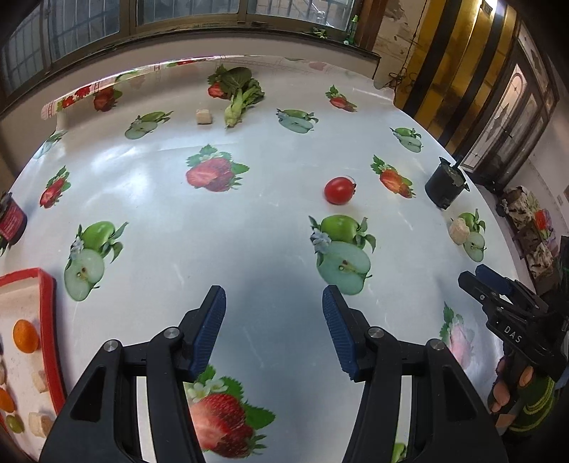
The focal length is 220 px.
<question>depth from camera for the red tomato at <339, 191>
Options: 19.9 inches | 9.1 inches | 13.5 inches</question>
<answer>9.1 inches</answer>
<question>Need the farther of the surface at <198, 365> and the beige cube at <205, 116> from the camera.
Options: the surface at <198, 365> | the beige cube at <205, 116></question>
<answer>the beige cube at <205, 116></answer>
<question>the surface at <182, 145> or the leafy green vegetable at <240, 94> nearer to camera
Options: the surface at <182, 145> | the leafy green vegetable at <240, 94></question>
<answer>the surface at <182, 145></answer>
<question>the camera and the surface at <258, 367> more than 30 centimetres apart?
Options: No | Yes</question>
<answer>No</answer>
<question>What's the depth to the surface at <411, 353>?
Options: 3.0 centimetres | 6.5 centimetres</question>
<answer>6.5 centimetres</answer>
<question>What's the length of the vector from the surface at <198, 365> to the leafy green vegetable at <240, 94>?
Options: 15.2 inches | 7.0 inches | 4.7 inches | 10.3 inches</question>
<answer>15.2 inches</answer>
